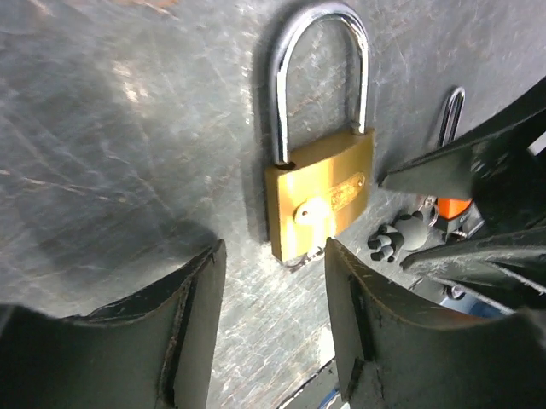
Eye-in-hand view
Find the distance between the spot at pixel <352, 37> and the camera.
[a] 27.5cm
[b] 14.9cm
[b] 14.9cm
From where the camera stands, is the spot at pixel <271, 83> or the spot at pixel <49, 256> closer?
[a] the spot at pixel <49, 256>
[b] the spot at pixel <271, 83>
[a] the spot at pixel <49, 256>
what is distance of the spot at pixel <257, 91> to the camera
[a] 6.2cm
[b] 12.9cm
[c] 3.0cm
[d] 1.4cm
[b] 12.9cm
